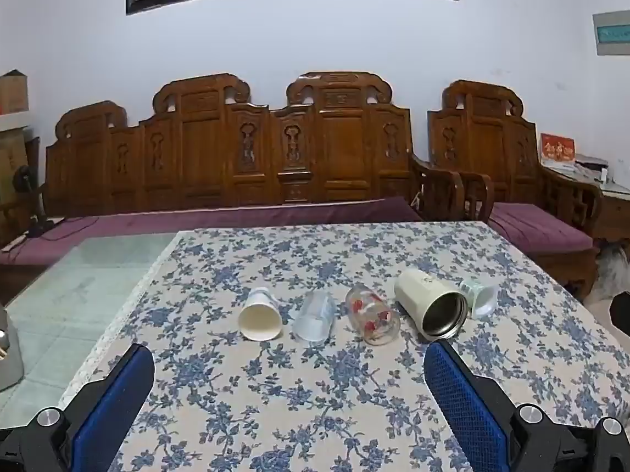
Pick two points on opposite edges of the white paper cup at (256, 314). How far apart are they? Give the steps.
Real span ≈ 6.7 cm
Opposite edges: (238, 318), (278, 310)
Apparent span = √((278 - 238)² + (318 - 310)²) = 41 px
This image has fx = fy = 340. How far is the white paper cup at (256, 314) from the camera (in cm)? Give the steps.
Depth = focal length × real span / apparent span = 340 × 6.7 / 41 = 55.6 cm
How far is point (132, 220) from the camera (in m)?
1.543
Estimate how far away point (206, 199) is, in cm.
167.7
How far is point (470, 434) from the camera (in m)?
0.076
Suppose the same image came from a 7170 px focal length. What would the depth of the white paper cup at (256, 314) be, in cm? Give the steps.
Depth = focal length × real span / apparent span = 7170 × 6.7 / 41 = 1171.7 cm
